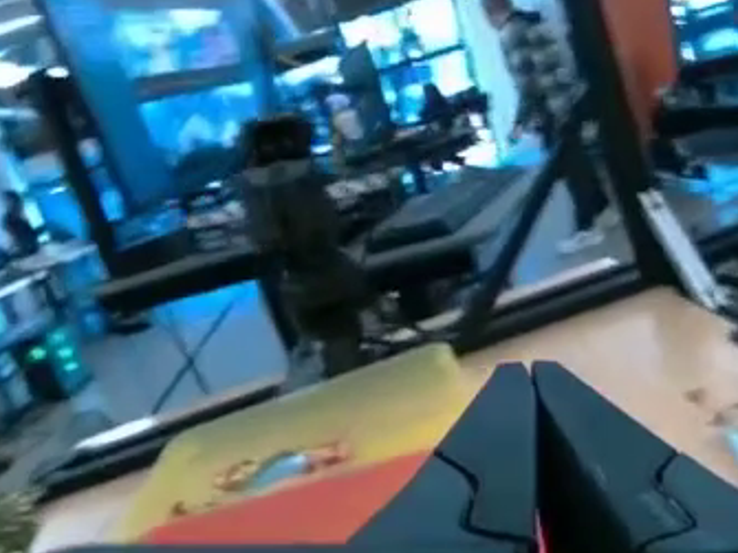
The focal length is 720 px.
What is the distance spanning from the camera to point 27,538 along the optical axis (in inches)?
14.21

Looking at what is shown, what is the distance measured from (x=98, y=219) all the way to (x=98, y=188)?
5.5 centimetres

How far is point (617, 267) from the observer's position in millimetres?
815

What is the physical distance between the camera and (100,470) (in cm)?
81.3

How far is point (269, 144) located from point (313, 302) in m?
0.186

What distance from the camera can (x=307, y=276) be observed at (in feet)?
2.458

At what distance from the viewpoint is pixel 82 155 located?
4.308ft

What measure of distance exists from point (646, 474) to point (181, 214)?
1.326 m

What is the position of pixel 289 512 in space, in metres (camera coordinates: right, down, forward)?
(-0.049, 0.150, 0.467)

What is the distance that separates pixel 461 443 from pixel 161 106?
1.341 metres

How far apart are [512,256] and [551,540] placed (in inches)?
27.22

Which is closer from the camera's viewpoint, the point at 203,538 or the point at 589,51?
the point at 203,538

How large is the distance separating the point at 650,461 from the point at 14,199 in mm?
5752

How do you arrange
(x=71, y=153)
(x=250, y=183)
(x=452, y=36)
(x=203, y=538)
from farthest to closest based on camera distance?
1. (x=452, y=36)
2. (x=71, y=153)
3. (x=250, y=183)
4. (x=203, y=538)

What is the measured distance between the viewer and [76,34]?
46.31 inches

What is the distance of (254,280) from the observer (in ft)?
4.299

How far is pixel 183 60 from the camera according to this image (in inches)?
55.51

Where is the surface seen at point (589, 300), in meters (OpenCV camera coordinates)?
(0.248, 0.027, 0.778)

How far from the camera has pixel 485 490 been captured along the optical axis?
65 millimetres

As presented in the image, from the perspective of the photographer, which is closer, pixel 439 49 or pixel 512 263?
pixel 512 263

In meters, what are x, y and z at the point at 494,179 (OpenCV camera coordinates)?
(0.251, -0.192, 1.391)

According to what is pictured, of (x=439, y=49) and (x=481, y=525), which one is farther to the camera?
(x=439, y=49)

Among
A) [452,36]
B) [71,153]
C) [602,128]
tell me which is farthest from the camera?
[452,36]
